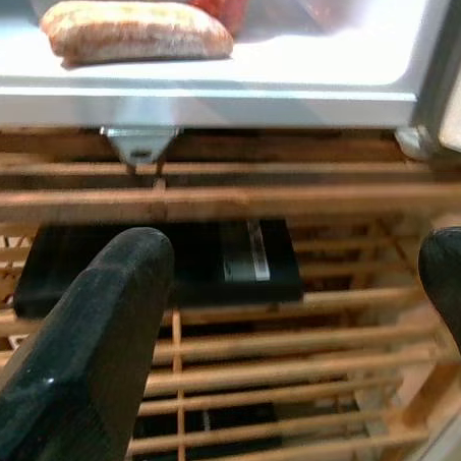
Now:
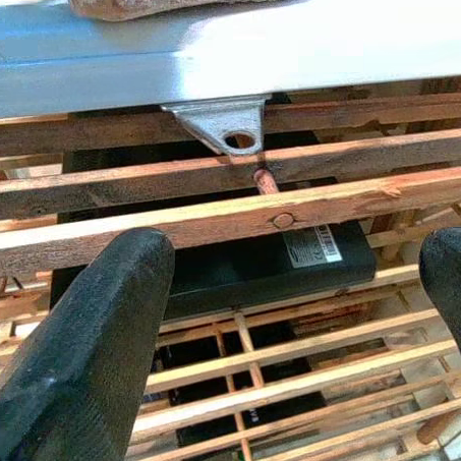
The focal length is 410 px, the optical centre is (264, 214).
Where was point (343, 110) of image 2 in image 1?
[246, 146]
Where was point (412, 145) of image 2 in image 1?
[281, 172]
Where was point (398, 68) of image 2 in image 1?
[283, 117]
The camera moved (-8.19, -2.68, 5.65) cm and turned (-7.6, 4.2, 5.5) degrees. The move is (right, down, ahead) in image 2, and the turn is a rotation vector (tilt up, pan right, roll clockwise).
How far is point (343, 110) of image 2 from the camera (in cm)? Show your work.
Same point in image 1: (246, 146)
Lens distortion: small
Without the rotation = (246, 146) rotated by (7.6, -4.2, -5.5) degrees = (205, 92)
Parallax in x = 205 - 343 = -138 px
Pixels from centre = 205 - 264 = -59 px
Depth = (focal length * move right - pixels from centre * move ahead) / parallax = (410 * (-8.19) - (-59) * 5.65) / (-138) = (-3357.9 - (-333.35)) / (-138) = -3024.55 / (-138) = 21.9 cm
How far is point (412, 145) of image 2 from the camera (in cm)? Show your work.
Same point in image 1: (281, 172)
Lens distortion: small
Without the rotation = (281, 172) rotated by (7.6, -4.2, -5.5) degrees = (244, 116)
Parallax in x = 244 - 412 = -168 px
Pixels from centre = 244 - 264 = -20 px
Depth = (focal length * move right - pixels from centre * move ahead) / parallax = (410 * (-8.19) - (-20) * 5.65) / (-168) = (-3357.9 - (-113)) / (-168) = -3244.9 / (-168) = 19.3 cm
